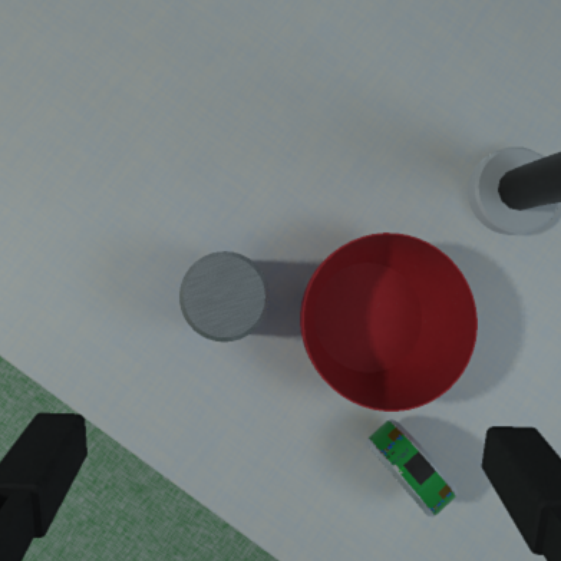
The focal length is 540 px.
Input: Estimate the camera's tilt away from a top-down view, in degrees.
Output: 5 degrees
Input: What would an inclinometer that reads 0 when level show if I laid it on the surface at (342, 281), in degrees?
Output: 1 degree
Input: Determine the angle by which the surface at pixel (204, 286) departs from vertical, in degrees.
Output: 90 degrees
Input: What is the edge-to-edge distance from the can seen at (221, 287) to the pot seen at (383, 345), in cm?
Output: 3.1 cm
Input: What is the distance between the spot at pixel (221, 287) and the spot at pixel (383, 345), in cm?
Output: 20.3 cm
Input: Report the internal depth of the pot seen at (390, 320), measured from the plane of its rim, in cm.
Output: 7.7 cm
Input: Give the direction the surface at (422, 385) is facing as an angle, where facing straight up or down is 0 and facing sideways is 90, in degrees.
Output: 79 degrees
